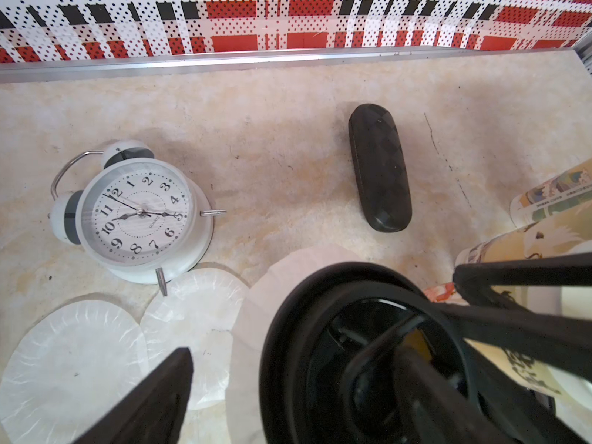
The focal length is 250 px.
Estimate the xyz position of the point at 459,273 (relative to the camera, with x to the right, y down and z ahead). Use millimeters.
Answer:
(87, 26, 136)

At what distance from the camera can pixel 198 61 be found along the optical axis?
0.36 metres

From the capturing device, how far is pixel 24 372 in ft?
0.72

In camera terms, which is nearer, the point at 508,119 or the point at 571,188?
the point at 571,188

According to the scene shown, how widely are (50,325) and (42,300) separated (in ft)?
0.09

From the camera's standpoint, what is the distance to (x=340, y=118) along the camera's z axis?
35.3 cm

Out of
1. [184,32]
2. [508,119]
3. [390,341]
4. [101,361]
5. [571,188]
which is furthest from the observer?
[508,119]

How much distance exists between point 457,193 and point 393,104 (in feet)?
0.50

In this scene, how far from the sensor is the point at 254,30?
37.4 centimetres

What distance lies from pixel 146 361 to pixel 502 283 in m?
0.28

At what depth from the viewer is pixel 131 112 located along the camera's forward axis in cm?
30.9

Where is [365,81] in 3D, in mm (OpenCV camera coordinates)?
(105, -200, 380)

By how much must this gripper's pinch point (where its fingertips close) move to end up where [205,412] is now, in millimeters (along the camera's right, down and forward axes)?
(-83, 117, 137)

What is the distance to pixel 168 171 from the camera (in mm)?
246

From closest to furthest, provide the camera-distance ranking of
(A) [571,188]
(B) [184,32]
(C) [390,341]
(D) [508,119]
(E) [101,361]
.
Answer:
(C) [390,341]
(E) [101,361]
(A) [571,188]
(B) [184,32]
(D) [508,119]

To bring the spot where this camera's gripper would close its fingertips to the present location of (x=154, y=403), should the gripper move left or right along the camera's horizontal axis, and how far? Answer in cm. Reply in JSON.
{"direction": "left", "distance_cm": 3.9}

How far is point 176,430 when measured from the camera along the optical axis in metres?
0.08

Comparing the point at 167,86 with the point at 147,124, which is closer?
the point at 147,124

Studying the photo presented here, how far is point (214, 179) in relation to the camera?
0.30m

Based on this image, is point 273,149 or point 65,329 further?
point 273,149

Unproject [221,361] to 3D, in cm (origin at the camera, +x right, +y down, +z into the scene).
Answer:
(-7.4, 12.9, 24.7)

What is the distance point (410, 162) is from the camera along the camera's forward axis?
0.35m

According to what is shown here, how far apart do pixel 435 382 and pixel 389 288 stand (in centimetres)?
3.1

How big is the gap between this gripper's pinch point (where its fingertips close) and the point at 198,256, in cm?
19.3

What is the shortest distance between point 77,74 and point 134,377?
1.167ft

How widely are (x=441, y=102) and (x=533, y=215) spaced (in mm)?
194

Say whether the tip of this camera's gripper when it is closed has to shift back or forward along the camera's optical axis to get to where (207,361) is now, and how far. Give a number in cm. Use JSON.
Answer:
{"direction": "forward", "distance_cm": 14.9}
